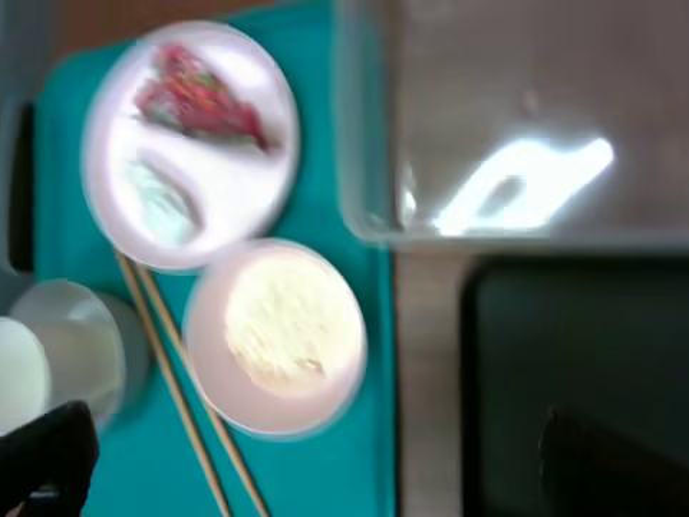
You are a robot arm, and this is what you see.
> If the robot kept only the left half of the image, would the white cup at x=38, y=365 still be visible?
yes
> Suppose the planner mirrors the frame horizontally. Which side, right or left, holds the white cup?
right
